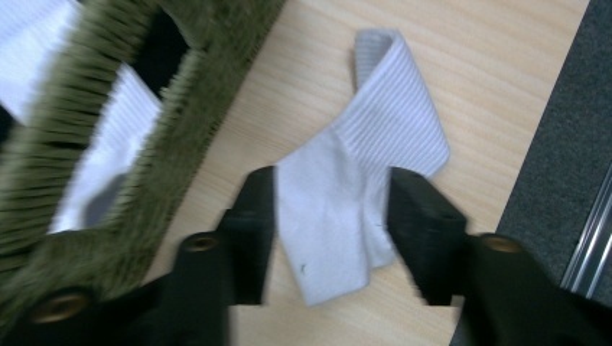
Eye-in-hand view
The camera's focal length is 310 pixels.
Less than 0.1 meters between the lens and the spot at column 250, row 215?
yes

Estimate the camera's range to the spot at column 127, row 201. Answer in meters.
Close to 0.125 meters.

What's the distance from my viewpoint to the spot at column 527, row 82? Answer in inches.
Around 7.8 inches.

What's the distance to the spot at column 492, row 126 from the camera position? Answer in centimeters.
Depth: 19.6 centimeters.

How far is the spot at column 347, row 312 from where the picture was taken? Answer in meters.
The camera is 0.188 meters from the spot at column 347, row 312.

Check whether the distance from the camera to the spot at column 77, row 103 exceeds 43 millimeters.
yes

